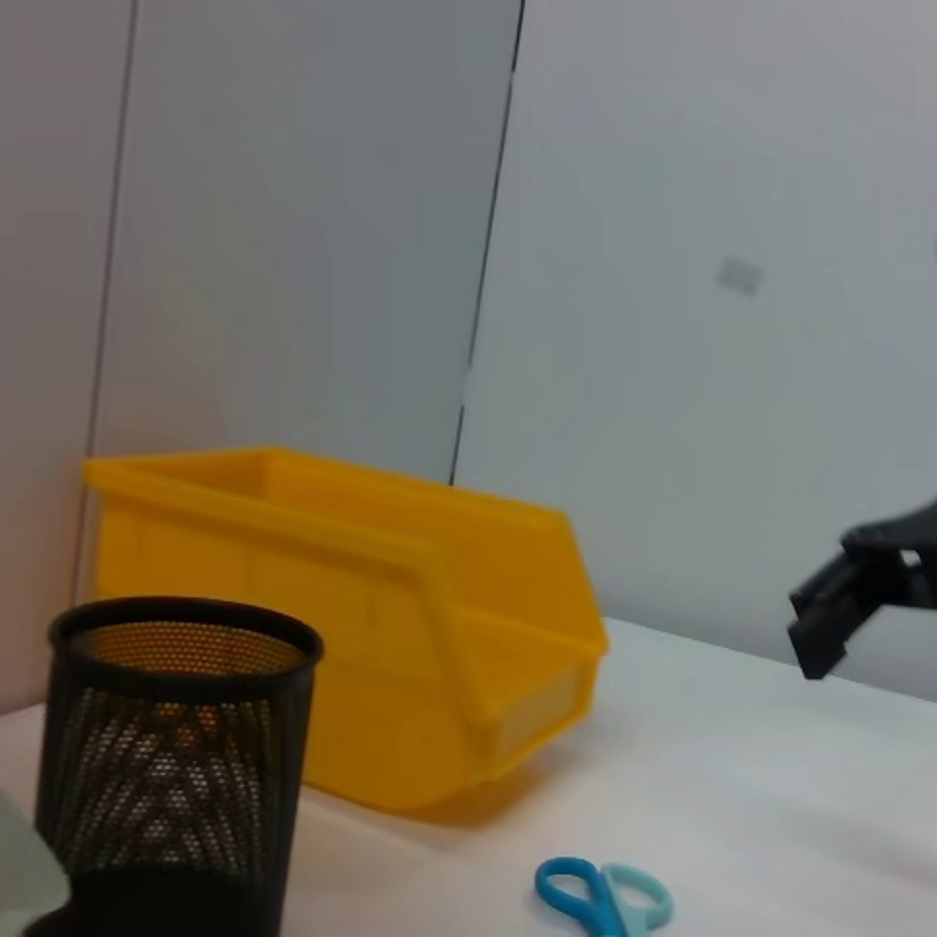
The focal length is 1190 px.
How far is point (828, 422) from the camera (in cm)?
85.3
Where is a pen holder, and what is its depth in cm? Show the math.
Position in the image: (172, 772)
Edge pixels: (40, 761), (301, 783)
Apparent size = √((301 − 40)² + (783 − 761)²) = 262 px
True size ≈ 7.7 cm
Depth = focal length × true size ÷ apparent size = 1190 × 7.7 ÷ 262 = 35.0 cm
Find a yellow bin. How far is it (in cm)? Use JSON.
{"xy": [387, 625], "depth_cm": 48.7}
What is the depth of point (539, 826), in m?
0.521
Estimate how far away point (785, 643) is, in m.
0.874
